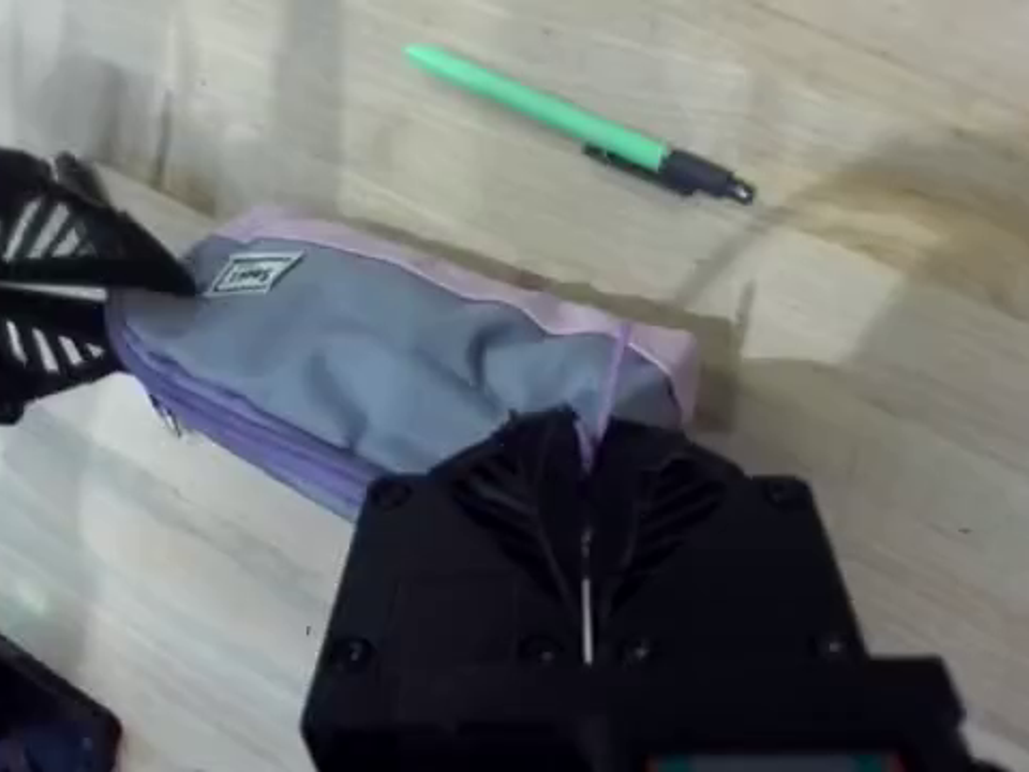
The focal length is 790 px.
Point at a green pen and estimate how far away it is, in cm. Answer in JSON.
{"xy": [622, 149], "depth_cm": 28.3}
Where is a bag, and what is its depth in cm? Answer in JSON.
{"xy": [350, 354], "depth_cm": 24.2}
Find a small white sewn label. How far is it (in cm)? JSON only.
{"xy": [256, 269], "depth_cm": 27.4}
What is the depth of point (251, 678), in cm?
39.5
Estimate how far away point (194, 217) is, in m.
0.361
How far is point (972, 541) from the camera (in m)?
0.272
